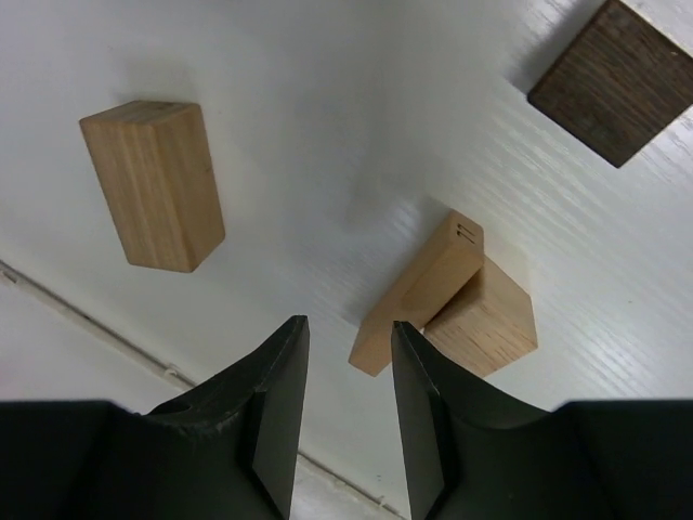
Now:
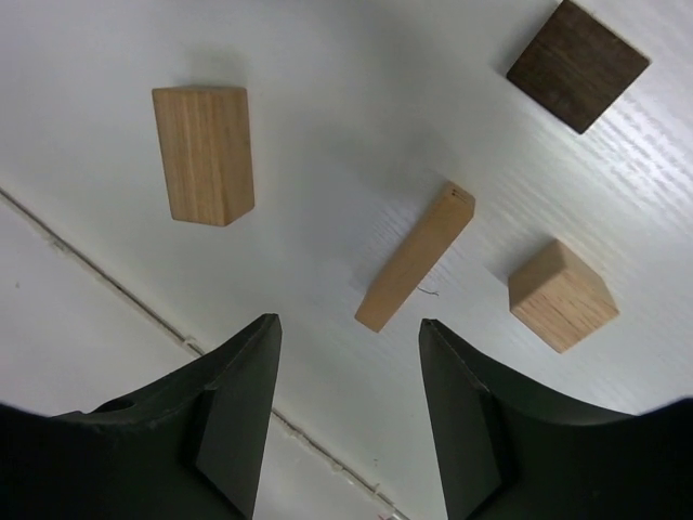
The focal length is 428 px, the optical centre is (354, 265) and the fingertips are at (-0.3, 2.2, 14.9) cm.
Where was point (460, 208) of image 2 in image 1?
[468, 247]
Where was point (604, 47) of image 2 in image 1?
[658, 62]
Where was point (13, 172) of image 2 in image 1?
out of view
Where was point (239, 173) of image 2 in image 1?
[202, 207]
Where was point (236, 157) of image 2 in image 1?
[196, 190]
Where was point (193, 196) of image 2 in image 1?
[149, 241]
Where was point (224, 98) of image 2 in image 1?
[172, 125]
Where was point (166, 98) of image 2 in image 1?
[97, 130]
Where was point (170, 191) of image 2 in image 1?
[121, 235]
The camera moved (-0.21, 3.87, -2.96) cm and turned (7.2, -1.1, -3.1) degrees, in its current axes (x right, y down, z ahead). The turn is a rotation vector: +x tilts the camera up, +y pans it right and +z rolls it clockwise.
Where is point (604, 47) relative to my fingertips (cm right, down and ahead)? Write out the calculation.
In image 1: (658, 62)
Lens distortion: small
Without the rotation = (658, 62) rotated by (-7.2, 1.1, 3.1) degrees = (665, 138)
Disparity in y = 138 - 47 = 91 px
Pixels from centre = 138 - 265 = -127 px
Depth = (focal length * move down - pixels from centre * move ahead) / disparity = (428 * 3.87 - (-127) * (-2.96)) / 91 = (1656.36 - 375.92) / 91 = 1280.44 / 91 = 14.1 cm
Right of the camera ≈ 8.4 cm
Down from the camera ≈ -7.3 cm
Offset = (right, down, depth) - fingertips = (8.4, -7.3, 14.1) - (-0.3, 2.2, 14.9) = (8.7, -9.5, -0.8) cm
Between the fingers? no
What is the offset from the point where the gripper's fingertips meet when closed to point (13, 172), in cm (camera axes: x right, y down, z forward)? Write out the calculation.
In image 1: out of view, so can't triangulate
Estimated depth ≈ 25.8 cm
Right of the camera ≈ -20.9 cm
Down from the camera ≈ -5.7 cm
Offset = (right, down, depth) - fingertips = (-20.9, -5.7, 25.8) - (-0.3, 2.2, 14.9) = (-20.6, -7.9, 10.9) cm
Between the fingers? no
